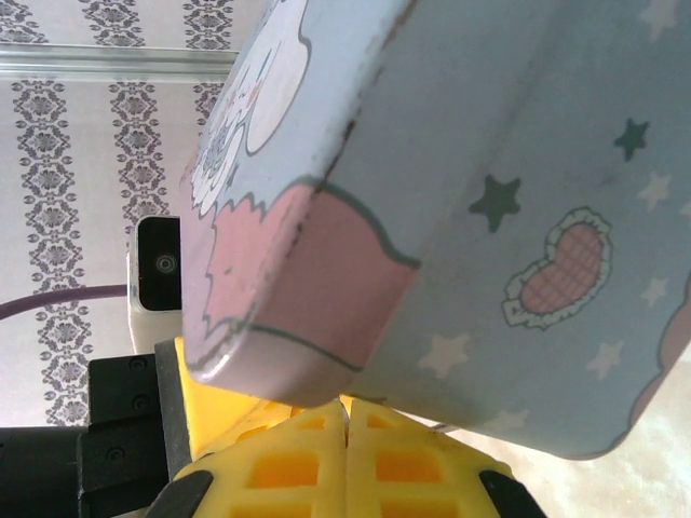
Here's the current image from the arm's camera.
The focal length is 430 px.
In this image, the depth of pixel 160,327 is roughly 18 cm.
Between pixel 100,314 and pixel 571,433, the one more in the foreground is pixel 571,433.
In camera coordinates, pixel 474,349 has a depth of 6 cm.
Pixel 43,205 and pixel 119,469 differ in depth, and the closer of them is pixel 119,469.
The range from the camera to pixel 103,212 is 67 cm.
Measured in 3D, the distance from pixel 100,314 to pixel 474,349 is 72 cm.
